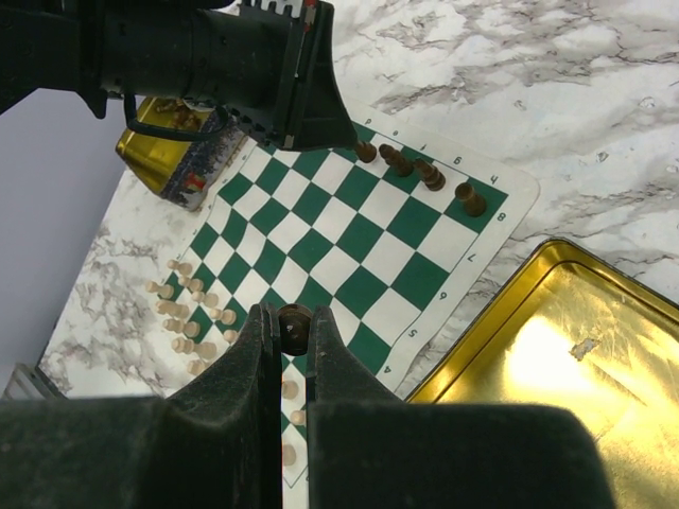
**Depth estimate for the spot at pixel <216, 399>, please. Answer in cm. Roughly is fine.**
Approximately 7 centimeters.

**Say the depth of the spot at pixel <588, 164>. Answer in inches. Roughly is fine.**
I'd estimate 13 inches.

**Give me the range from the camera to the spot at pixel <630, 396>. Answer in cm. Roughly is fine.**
Estimated at 28 centimeters.

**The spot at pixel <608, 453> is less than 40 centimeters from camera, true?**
yes

